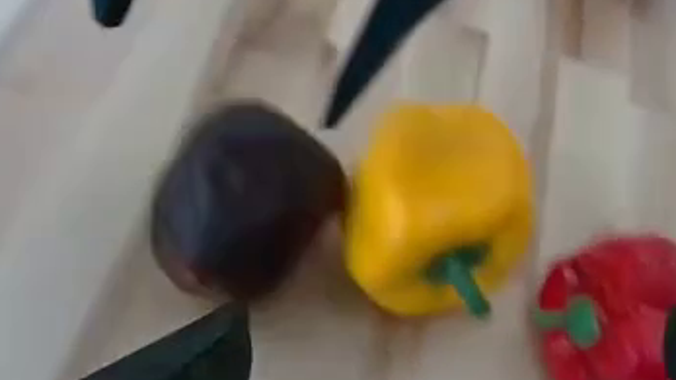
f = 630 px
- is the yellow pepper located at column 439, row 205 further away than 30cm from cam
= no
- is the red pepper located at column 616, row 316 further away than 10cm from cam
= yes
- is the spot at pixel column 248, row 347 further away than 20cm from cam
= no
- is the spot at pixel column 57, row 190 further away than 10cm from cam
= yes
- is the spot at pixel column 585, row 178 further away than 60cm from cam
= no
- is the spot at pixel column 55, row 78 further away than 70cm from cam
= no
